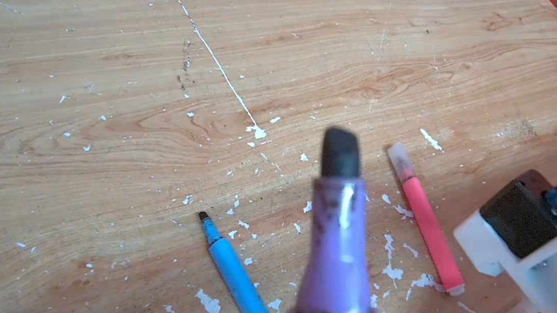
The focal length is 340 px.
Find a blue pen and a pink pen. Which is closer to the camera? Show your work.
Blue pen: pixel (254, 311), depth ≈ 22.4 cm
Pink pen: pixel (444, 262), depth ≈ 27.9 cm
Depths: 22.4 < 27.9
Answer: blue pen
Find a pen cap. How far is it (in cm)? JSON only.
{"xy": [403, 167], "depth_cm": 30.9}
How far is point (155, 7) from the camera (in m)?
0.326
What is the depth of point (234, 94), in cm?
30.8
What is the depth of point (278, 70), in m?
0.334
